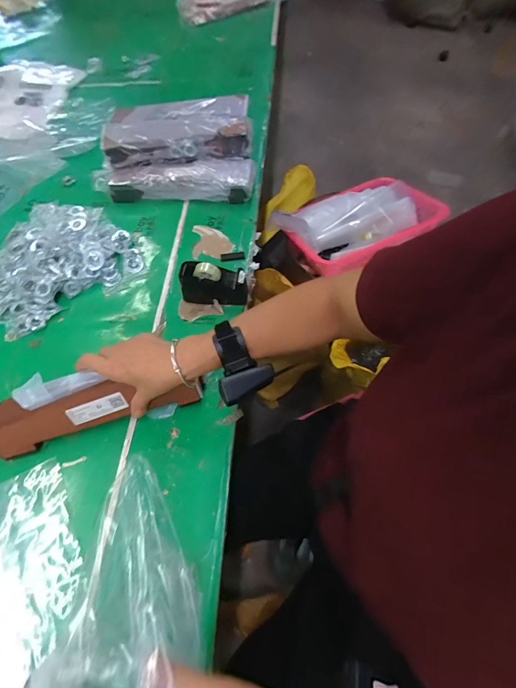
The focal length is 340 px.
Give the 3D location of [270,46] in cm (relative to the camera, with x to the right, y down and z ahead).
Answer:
(3.7, -85.4, 97.0)

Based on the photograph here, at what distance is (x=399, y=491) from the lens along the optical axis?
0.279 m

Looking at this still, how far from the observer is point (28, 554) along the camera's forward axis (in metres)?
0.432

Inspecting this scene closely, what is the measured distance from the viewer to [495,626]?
0.195 m

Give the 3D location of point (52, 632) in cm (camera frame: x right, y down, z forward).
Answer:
(-24.0, 33.7, 39.4)

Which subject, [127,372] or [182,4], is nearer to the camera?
[127,372]

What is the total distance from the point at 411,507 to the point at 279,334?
8.83 inches

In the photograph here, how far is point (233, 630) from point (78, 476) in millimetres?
634

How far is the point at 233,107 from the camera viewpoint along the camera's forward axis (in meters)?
0.698

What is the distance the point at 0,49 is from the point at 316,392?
5.452ft

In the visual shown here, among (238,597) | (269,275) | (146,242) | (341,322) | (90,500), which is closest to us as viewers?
(341,322)

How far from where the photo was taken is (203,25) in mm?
1033

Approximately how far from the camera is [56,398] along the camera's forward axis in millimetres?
467

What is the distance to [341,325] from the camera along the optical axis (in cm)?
40.3

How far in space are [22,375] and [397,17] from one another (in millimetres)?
2507

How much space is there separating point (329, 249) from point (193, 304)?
40.2 centimetres

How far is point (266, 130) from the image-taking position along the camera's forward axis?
828mm

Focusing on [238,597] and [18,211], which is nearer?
[18,211]

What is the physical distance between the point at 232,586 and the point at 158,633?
788mm

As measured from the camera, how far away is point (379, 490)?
1.008 feet

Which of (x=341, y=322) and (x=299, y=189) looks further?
(x=299, y=189)

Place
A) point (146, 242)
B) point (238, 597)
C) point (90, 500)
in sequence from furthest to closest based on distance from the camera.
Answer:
point (238, 597) > point (146, 242) > point (90, 500)

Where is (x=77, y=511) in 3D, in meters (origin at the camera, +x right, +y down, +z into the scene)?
(-0.243, 0.225, 0.455)
